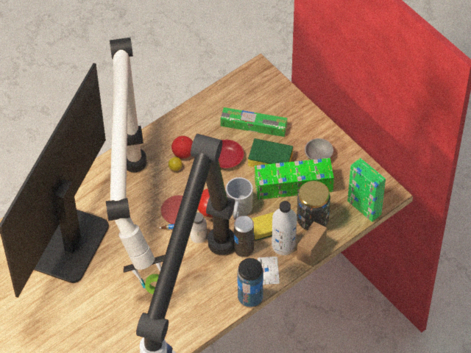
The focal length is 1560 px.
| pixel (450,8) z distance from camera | 5.98 m |
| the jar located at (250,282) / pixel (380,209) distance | 0.48 m |
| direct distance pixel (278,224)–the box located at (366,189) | 0.27 m |
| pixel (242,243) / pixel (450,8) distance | 2.13 m |
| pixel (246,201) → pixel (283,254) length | 0.18 m |
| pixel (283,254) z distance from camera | 4.26 m |
